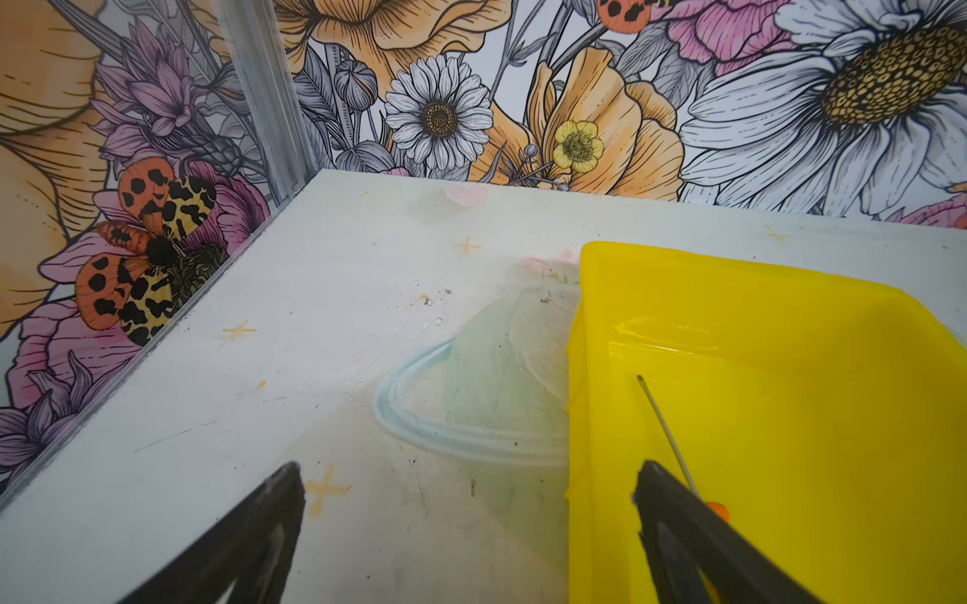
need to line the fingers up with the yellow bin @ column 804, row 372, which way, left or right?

Right

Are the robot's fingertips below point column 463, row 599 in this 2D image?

No

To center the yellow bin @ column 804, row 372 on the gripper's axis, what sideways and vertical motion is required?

22.0 centimeters to the right, 5.6 centimeters down

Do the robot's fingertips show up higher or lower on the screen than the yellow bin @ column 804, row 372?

Lower

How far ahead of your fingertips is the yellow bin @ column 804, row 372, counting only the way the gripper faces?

11.3 centimeters

